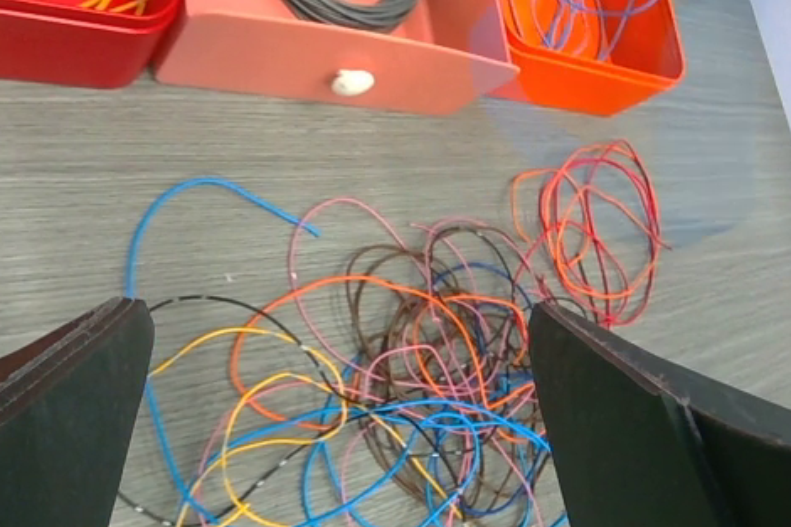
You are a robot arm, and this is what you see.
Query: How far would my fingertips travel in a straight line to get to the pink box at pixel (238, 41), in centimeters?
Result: ~18.2 cm.
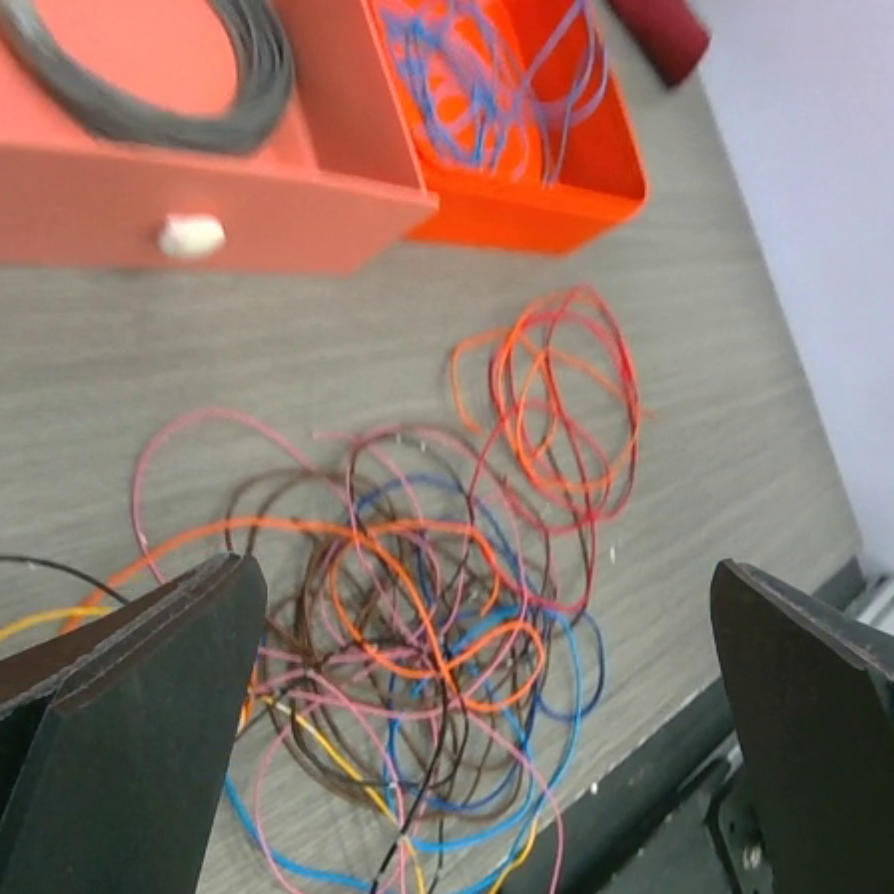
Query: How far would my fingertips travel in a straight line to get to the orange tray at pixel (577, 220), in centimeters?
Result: ~31.5 cm.
